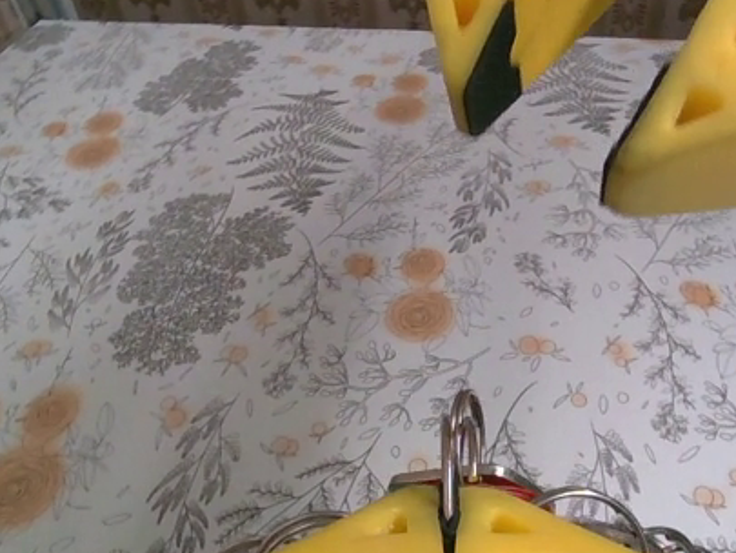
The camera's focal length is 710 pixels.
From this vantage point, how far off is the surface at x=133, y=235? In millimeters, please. Estimated at 484 millimeters.
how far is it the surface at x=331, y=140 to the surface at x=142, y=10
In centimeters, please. Straight line: 36.8 centimeters.
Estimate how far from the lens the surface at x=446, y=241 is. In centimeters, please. Roughly 44.9 centimeters from the viewpoint.
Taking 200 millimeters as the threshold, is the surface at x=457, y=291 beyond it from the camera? yep
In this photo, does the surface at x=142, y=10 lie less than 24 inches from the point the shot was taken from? nope
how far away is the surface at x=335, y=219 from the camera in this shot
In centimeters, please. 47.5 centimeters.
